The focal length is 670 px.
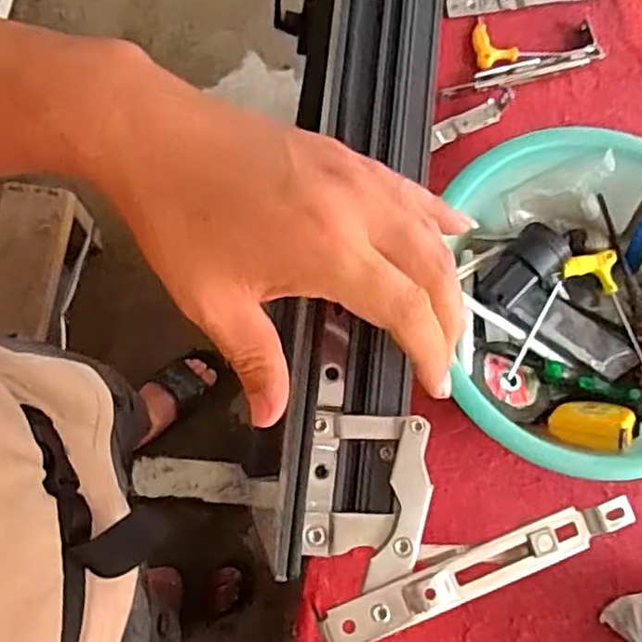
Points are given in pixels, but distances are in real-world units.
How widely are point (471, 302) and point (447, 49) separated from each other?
314 mm

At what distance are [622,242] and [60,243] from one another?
102.4cm

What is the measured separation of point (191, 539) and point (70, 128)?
1.285 meters

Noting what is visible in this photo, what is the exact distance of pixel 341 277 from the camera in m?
0.274

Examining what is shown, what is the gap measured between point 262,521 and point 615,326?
37.61 inches

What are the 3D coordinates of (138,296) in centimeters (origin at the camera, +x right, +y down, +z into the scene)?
(-44.2, -5.6, 160.8)

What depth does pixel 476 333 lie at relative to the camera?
2.251 feet

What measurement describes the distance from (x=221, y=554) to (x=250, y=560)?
2.51 inches

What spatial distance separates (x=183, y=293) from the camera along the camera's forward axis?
0.957ft

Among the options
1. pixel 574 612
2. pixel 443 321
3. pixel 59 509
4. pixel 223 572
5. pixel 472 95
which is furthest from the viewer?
pixel 223 572

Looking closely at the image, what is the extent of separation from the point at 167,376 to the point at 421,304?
1.224 meters

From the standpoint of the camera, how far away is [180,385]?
1438 mm

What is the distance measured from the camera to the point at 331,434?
0.331m

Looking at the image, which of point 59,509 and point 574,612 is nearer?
point 59,509

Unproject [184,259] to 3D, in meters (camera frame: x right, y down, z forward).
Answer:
(-0.058, -0.025, 0.283)

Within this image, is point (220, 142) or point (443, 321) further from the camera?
point (443, 321)

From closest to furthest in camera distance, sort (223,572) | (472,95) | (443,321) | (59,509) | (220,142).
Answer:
(220,142) < (443,321) < (59,509) < (472,95) < (223,572)

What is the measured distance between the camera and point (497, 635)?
2.050 ft

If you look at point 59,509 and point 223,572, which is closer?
point 59,509

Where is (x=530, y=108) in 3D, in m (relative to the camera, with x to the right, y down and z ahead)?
(0.232, -0.234, 0.775)

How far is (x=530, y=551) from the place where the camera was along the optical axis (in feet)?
1.061

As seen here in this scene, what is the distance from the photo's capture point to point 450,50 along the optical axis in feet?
2.598

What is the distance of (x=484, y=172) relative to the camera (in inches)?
25.62
